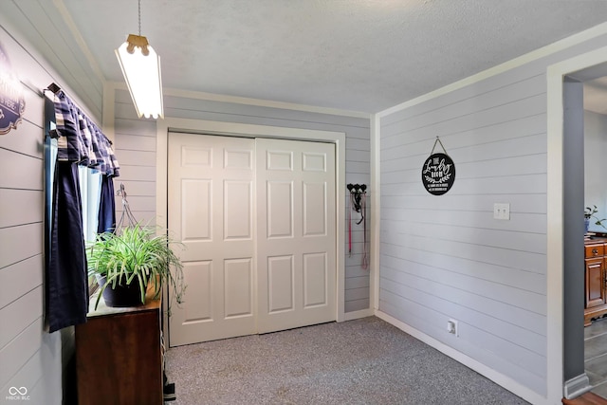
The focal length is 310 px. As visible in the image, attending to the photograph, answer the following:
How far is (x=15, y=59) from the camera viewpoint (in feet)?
3.59

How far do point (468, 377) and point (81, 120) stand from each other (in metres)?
3.07

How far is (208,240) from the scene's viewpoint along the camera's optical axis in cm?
304

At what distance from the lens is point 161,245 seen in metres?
1.77

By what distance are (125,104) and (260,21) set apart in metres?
1.62

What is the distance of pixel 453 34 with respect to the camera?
1.90m

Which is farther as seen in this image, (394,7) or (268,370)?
(268,370)

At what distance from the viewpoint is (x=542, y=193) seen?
205 centimetres

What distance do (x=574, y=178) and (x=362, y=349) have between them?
6.88ft

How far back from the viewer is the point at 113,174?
2219 mm

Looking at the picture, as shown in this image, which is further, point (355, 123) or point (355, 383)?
point (355, 123)

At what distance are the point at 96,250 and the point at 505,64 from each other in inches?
115

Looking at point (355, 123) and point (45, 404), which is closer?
point (45, 404)

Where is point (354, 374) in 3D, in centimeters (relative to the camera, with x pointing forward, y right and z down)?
(245, 40, 135)

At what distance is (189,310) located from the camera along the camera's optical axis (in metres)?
2.97

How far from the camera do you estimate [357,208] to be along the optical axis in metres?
3.56

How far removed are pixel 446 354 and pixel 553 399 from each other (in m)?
0.82

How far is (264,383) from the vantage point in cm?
234

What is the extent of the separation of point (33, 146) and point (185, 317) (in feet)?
7.16

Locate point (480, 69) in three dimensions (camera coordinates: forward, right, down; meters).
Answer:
(2.39, 1.36, -1.02)

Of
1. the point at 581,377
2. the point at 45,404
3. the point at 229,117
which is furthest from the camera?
the point at 229,117

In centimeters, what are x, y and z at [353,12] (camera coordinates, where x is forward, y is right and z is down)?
(167, 27, -102)

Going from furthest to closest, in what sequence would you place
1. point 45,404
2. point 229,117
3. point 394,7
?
point 229,117 → point 394,7 → point 45,404
